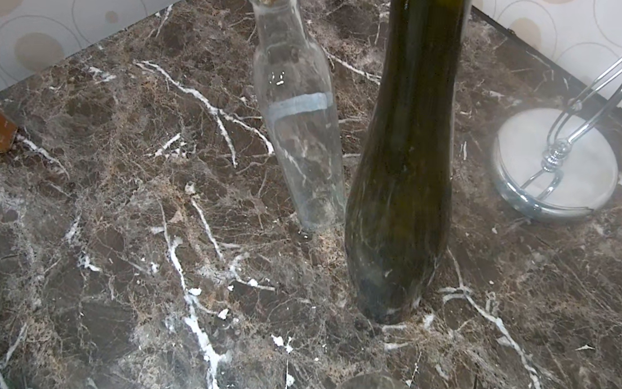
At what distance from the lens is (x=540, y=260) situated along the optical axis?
0.36 m

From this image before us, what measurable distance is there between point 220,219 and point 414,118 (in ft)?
1.08

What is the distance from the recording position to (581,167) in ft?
1.26

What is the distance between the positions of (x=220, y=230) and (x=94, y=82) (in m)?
0.29

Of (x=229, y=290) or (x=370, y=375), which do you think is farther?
(x=229, y=290)

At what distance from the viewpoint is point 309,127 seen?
28.1 cm

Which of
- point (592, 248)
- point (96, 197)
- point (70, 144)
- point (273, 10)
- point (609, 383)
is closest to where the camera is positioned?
point (273, 10)

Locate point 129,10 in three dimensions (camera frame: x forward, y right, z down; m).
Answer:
(0.673, -0.279, -0.269)

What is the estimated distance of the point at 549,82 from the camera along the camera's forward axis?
0.47 meters

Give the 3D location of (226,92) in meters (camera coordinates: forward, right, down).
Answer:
(0.536, -0.106, -0.124)

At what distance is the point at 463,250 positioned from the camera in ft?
1.26

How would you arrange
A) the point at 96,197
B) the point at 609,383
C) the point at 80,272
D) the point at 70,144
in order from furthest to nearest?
1. the point at 70,144
2. the point at 96,197
3. the point at 80,272
4. the point at 609,383

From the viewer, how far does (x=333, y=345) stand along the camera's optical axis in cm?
35.9

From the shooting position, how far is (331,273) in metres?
0.40

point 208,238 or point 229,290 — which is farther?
point 208,238

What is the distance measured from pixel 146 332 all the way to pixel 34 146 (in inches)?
11.24

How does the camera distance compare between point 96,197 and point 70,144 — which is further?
point 70,144

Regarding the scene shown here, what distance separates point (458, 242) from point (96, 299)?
0.38 metres

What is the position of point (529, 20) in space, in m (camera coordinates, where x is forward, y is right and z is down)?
(0.525, 0.324, -0.239)

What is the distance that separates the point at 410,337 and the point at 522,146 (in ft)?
0.80

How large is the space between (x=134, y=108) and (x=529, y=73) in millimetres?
529

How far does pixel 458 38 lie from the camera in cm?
12.7

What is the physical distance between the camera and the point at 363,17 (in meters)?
0.58
